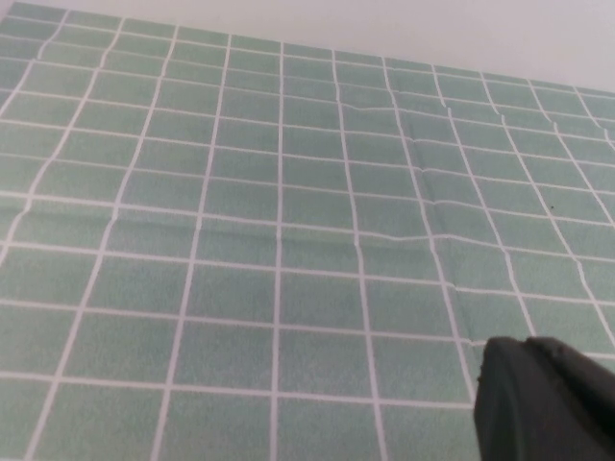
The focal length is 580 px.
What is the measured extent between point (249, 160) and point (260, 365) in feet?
0.64

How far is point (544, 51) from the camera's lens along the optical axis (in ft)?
1.93

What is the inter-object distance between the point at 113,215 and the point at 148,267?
5.3 centimetres

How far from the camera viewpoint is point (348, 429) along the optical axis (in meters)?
0.29

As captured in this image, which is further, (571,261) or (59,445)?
(571,261)

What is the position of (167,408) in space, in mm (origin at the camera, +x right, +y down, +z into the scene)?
(-68, 85, 292)

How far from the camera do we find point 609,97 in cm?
60.0

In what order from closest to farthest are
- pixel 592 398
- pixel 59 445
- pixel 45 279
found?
1. pixel 592 398
2. pixel 59 445
3. pixel 45 279

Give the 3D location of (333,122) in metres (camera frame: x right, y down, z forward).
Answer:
(0.027, -0.103, 0.514)

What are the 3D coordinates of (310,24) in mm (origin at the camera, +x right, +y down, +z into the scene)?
(7, -219, 597)

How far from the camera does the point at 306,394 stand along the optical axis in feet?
0.99

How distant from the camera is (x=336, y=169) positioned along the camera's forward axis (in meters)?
0.46

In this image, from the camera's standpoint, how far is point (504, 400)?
0.10 metres

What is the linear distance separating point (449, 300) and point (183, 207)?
0.19 meters

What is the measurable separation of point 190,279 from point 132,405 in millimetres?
89

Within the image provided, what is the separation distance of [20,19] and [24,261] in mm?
351

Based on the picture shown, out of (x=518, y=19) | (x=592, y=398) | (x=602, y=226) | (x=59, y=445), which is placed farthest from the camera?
(x=518, y=19)

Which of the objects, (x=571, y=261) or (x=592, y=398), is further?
(x=571, y=261)

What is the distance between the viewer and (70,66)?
524 mm

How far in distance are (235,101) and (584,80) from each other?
361 millimetres

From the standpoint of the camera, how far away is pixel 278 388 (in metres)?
0.30

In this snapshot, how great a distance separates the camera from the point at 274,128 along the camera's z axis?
1.627ft

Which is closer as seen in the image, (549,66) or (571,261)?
(571,261)
